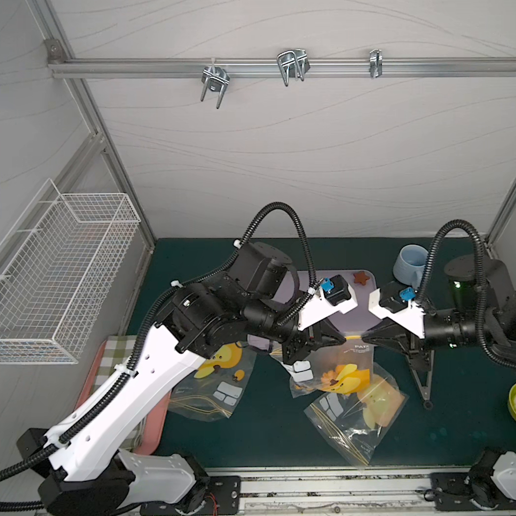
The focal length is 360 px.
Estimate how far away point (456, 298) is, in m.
0.465
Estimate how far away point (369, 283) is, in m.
1.119
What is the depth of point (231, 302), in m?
0.466
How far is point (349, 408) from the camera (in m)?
0.858
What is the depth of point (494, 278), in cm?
43.1
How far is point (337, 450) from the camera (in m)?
0.792
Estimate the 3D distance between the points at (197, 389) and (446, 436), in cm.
60.2
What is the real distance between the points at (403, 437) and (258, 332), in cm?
53.6
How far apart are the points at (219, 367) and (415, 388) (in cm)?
50.6
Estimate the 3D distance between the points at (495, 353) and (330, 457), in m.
0.502
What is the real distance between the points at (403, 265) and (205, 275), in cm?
73.8
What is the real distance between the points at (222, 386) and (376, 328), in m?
0.506
